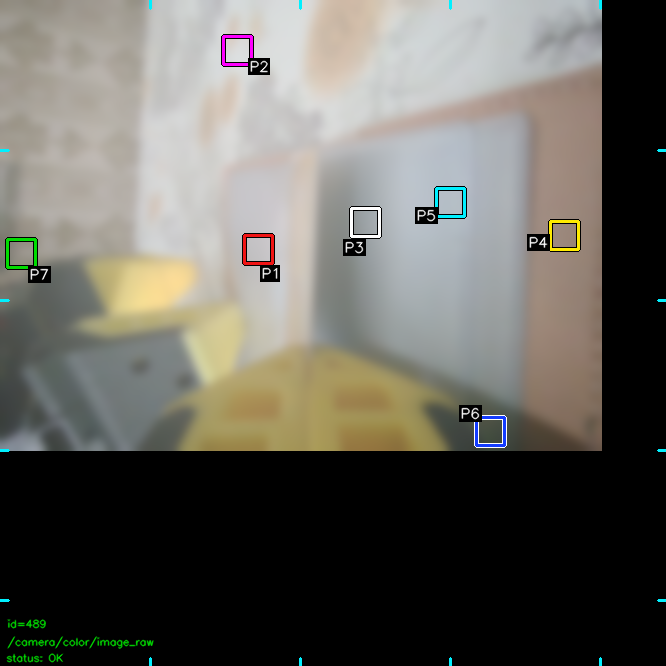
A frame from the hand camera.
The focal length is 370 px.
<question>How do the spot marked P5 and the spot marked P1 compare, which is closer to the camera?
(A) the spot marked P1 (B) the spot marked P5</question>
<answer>(B) the spot marked P5</answer>
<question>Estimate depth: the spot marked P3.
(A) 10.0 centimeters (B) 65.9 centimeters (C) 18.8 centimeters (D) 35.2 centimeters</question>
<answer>(A) 10.0 centimeters</answer>
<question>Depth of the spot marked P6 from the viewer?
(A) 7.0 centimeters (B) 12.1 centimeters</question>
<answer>(A) 7.0 centimeters</answer>
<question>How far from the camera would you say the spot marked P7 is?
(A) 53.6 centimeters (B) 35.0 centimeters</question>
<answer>(A) 53.6 centimeters</answer>
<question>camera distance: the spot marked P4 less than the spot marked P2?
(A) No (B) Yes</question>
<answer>(B) Yes</answer>
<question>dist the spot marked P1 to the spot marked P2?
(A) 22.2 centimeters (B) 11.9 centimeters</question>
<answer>(B) 11.9 centimeters</answer>
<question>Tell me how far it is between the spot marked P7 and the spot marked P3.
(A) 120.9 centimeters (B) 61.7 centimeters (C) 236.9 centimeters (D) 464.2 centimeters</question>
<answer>(B) 61.7 centimeters</answer>
